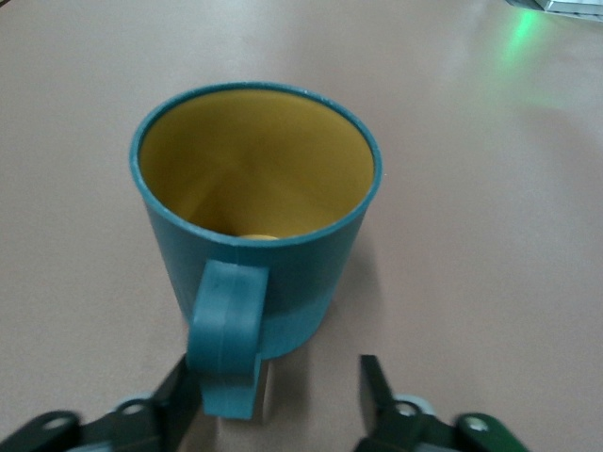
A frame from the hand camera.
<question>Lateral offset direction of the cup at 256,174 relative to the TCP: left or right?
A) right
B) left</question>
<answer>B)</answer>
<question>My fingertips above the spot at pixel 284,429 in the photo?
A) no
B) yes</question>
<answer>B)</answer>
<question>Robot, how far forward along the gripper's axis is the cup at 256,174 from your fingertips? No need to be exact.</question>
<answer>14 millimeters.</answer>
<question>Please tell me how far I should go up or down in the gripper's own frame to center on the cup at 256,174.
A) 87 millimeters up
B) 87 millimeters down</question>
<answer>A)</answer>
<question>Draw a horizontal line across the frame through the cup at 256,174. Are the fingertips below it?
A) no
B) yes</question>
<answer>B)</answer>
